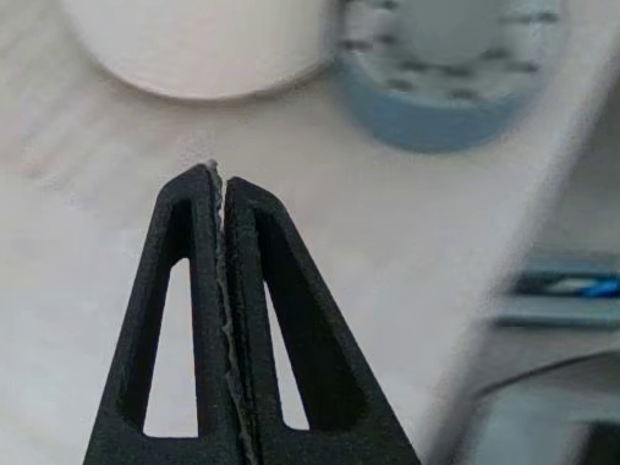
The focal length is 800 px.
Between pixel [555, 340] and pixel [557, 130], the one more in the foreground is pixel [557, 130].
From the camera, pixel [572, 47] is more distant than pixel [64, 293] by 7.0 cm.
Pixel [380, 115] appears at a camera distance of 46.3 cm.
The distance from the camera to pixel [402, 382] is 42.9 cm.
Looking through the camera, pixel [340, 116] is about 49.6 cm away.
